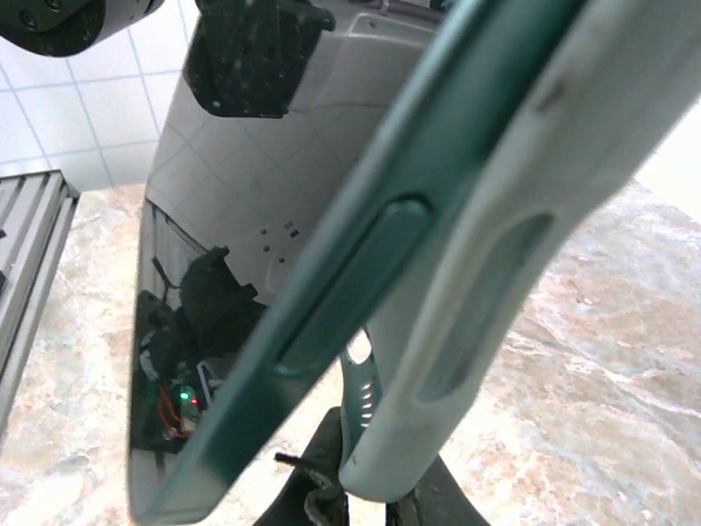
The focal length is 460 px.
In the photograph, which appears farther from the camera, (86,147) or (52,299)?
(86,147)

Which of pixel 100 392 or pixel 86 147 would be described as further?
pixel 86 147

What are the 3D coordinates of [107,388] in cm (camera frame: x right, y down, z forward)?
(-19.0, 9.8, 36.2)

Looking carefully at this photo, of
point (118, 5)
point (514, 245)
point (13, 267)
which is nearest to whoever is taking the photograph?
point (514, 245)

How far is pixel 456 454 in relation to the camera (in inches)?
12.43

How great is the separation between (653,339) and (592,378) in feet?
0.26

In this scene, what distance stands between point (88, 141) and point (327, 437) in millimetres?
664

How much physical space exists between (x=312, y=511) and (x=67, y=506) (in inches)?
12.57

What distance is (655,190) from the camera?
1.890ft

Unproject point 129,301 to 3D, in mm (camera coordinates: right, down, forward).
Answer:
(-208, 36, 436)

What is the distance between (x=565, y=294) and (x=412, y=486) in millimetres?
419

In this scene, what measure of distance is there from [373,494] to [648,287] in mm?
470

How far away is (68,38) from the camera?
16.9cm

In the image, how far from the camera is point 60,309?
1.407 ft

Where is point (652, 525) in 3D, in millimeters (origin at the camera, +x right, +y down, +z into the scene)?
(187, 163, 278)

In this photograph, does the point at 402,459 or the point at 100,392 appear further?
the point at 100,392

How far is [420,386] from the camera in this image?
62 mm

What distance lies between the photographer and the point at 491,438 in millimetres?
324

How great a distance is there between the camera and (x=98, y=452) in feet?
1.05

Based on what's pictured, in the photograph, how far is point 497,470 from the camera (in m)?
0.31

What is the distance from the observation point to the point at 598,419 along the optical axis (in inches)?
13.12

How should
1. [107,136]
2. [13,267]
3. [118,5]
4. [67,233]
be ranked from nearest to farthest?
[118,5], [13,267], [67,233], [107,136]

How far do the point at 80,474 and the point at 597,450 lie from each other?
0.35m
